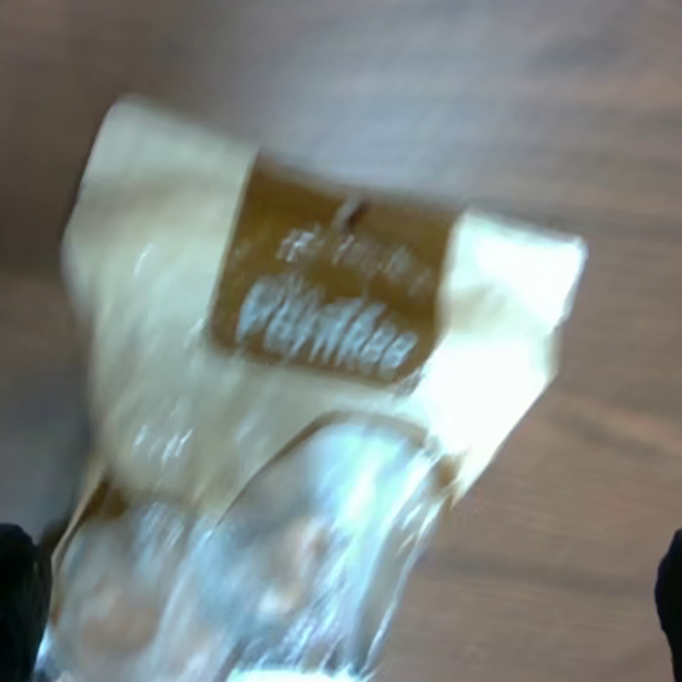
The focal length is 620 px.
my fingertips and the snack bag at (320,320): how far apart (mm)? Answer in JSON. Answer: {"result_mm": 95}
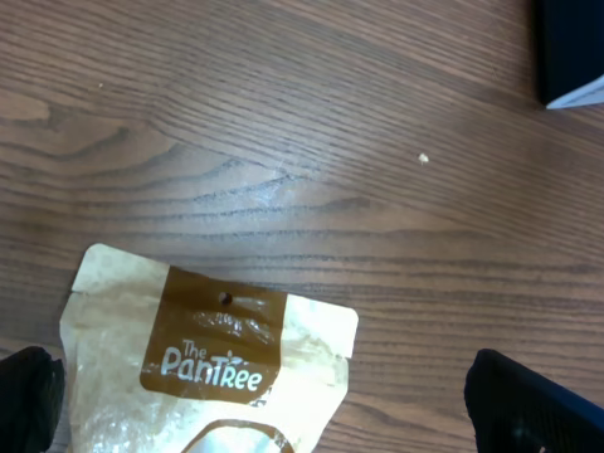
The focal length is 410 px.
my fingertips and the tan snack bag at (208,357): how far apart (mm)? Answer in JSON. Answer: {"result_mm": 117}
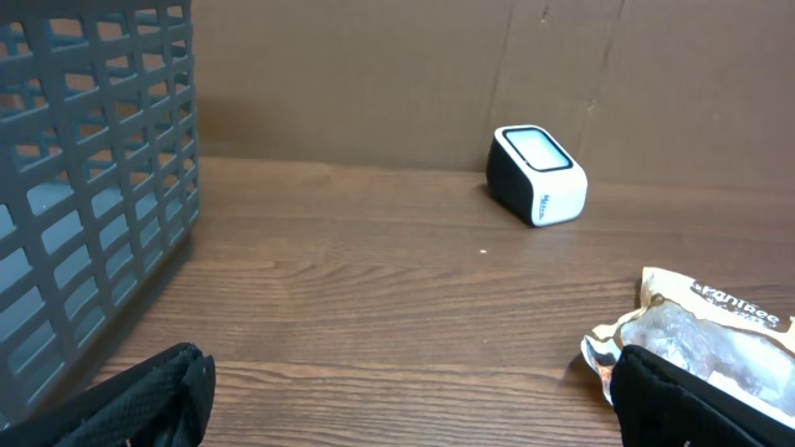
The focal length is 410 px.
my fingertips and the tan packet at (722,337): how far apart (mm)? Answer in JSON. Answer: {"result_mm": 337}
